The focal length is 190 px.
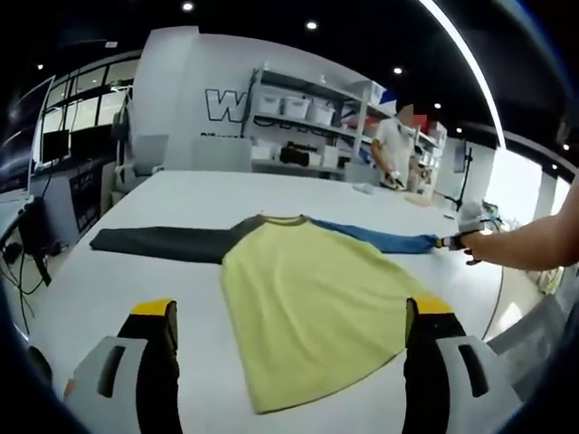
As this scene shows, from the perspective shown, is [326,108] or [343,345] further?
[326,108]

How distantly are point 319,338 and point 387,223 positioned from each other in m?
0.559

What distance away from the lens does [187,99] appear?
1.895m

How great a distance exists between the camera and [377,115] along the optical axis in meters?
2.680

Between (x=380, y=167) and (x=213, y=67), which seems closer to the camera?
(x=380, y=167)

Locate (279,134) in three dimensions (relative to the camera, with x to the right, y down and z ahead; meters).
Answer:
(-0.216, -1.201, 2.619)

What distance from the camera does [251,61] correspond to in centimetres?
199.3

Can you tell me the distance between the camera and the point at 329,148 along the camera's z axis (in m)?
2.447

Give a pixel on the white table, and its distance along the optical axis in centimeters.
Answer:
(181, 199), 53.6 centimeters

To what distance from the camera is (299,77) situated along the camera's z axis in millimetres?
1852

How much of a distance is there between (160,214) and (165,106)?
214.6 cm

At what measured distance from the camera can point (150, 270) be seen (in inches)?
9.36

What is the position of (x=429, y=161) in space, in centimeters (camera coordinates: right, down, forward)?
(319.3, -130.6, 358.1)

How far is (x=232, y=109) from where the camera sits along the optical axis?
221.8 centimetres

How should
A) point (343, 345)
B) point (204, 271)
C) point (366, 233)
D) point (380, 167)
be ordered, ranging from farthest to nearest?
point (380, 167) > point (366, 233) > point (204, 271) > point (343, 345)

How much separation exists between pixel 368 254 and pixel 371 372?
0.872ft

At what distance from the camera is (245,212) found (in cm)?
52.2

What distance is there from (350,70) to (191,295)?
3715mm
